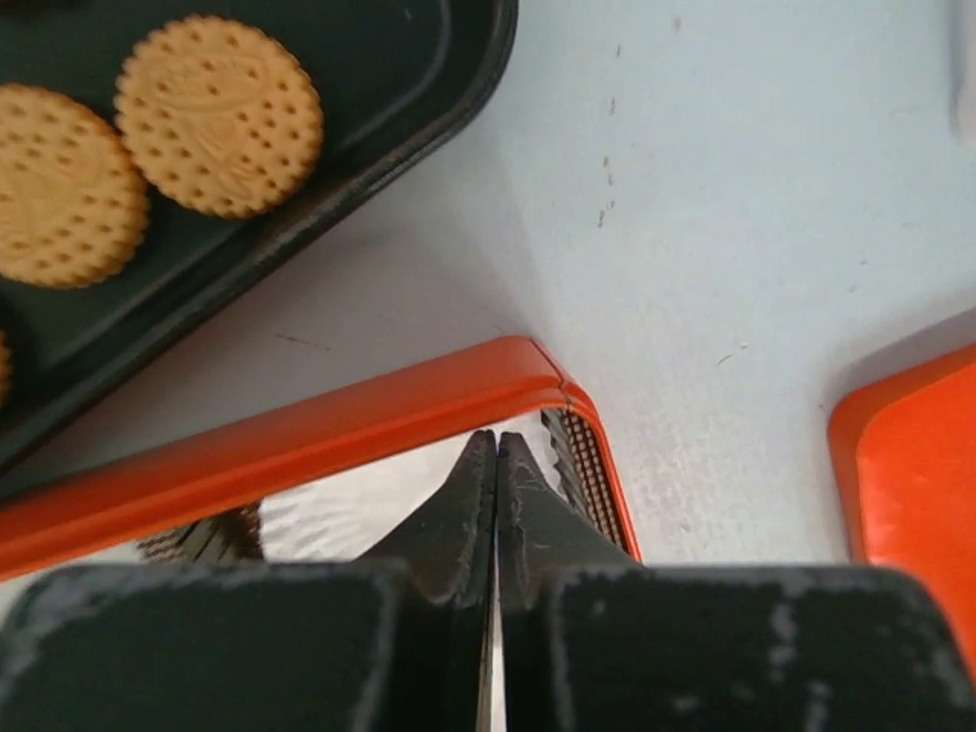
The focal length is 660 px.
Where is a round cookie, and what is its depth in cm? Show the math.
Pixel: (218, 115)
Edges: (143, 175), (293, 58)
Size in the image = √((293 - 143)² + (175 - 58)²) = 190 px
Real size ≈ 4.8 cm
Depth = focal length × real size / size in the image = 660 × 4.8 / 190 = 16.7 cm
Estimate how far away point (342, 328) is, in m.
0.191
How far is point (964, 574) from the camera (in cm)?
24.1
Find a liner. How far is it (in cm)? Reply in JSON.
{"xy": [360, 511], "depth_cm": 20.1}
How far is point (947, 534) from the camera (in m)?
0.235
